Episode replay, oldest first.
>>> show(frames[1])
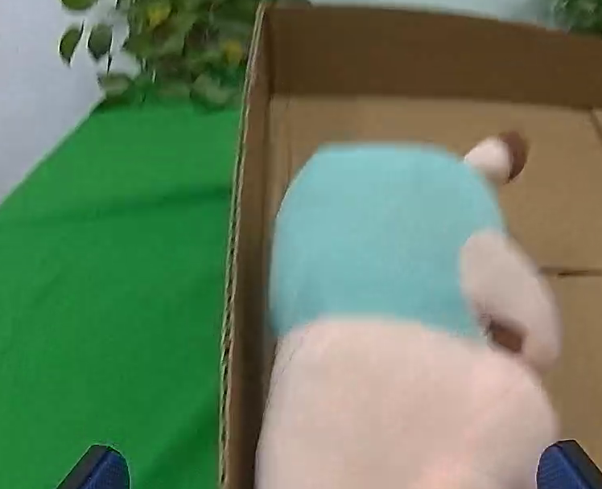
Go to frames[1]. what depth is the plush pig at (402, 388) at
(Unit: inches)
approximately 5.4 inches
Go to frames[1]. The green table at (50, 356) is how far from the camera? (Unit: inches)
approximately 12.0 inches
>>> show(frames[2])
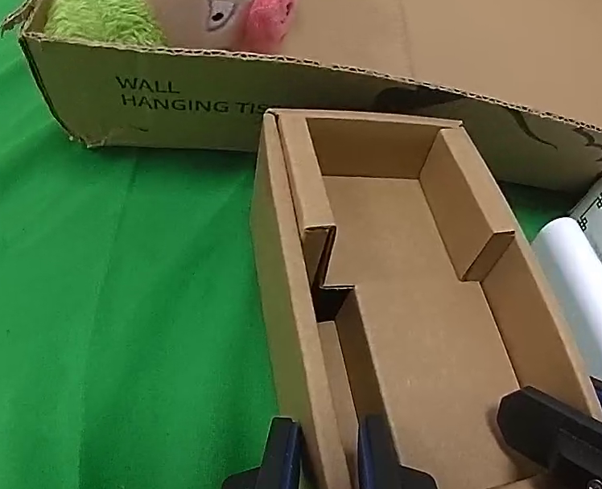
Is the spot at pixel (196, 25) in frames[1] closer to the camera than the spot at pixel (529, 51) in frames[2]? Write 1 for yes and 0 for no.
0
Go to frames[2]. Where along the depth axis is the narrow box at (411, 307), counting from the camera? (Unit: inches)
approximately 6.5 inches
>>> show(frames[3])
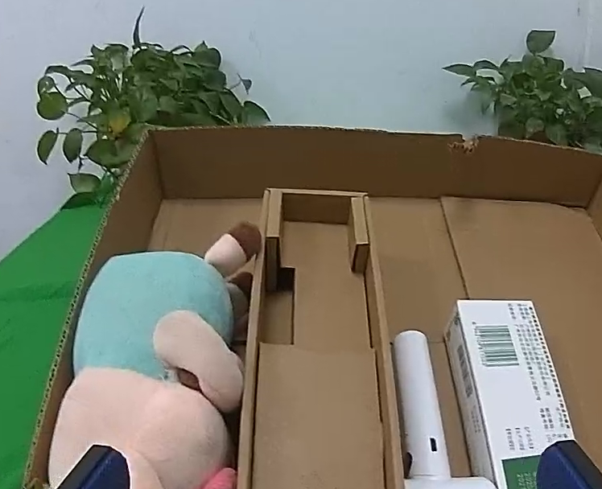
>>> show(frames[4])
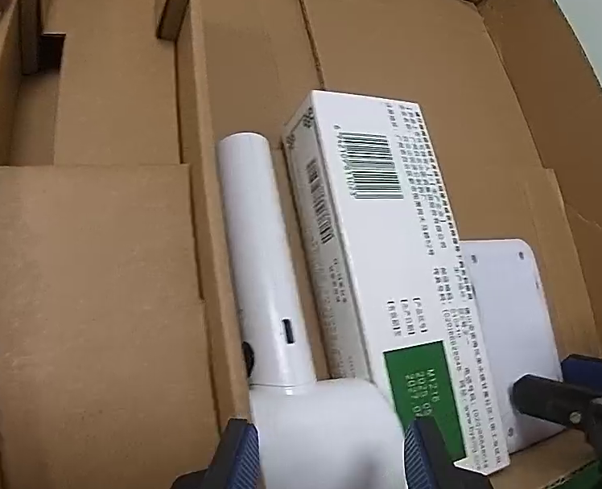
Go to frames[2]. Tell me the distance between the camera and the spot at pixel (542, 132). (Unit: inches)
approximately 7.9 inches
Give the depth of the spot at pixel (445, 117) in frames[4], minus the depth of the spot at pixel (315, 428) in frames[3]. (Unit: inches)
1.7 inches
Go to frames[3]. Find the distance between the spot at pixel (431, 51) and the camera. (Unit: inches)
approximately 44.0 inches
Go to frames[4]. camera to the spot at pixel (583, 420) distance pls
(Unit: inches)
approximately 7.1 inches
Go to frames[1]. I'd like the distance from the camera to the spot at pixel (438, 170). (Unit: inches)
approximately 7.7 inches
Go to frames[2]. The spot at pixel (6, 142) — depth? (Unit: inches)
approximately 8.8 inches
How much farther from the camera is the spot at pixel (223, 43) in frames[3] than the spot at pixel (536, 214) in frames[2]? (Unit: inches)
34.2 inches
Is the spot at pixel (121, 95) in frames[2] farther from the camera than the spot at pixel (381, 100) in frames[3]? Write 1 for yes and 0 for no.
0
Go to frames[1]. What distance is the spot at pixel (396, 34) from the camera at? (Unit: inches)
approximately 12.8 inches
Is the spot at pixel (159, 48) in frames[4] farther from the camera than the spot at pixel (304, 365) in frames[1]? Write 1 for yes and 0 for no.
1
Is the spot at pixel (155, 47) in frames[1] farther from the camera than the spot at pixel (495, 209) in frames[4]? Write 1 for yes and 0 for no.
1
